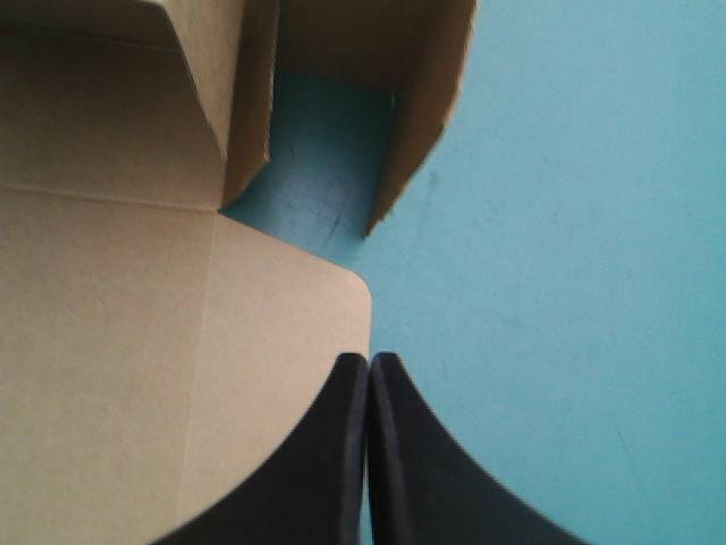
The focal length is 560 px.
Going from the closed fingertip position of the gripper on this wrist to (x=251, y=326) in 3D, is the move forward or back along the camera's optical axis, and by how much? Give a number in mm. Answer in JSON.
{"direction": "forward", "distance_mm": 207}

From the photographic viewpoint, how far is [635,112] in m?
0.41

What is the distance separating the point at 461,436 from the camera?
0.34 metres

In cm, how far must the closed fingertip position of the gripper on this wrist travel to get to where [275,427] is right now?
21.6

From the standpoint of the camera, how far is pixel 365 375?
106 millimetres

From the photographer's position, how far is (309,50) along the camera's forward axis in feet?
1.13

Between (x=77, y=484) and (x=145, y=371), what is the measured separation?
2.54 inches

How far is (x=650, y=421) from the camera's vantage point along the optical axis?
1.183 feet

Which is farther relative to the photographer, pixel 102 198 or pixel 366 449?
pixel 102 198

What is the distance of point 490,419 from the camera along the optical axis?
34.3 centimetres

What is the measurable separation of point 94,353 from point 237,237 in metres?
0.10

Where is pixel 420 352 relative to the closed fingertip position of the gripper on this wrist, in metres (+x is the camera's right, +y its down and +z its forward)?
(0.035, 0.033, 0.222)

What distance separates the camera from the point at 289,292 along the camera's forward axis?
33.8 centimetres

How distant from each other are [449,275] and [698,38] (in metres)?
0.28

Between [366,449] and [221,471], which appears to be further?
[221,471]

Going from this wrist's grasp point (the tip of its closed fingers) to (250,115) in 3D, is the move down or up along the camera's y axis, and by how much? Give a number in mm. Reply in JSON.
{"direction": "up", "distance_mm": 100}

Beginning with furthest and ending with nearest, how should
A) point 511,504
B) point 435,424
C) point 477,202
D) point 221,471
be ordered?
point 477,202, point 221,471, point 435,424, point 511,504

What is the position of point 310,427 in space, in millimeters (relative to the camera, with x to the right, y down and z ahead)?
(-8, 28, 87)

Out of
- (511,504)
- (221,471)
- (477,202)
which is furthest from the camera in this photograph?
(477,202)

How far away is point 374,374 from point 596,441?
0.30 metres

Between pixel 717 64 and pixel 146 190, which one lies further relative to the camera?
pixel 717 64

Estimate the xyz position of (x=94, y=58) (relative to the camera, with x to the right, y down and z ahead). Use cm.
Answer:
(-16.4, -11.5, 34.8)

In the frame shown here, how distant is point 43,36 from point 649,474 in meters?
0.46

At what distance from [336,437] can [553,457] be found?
30.4 centimetres

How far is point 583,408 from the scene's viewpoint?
35.5 centimetres

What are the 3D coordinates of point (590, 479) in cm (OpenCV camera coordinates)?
(14.0, 14.3, 34.6)

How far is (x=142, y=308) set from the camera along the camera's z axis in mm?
322
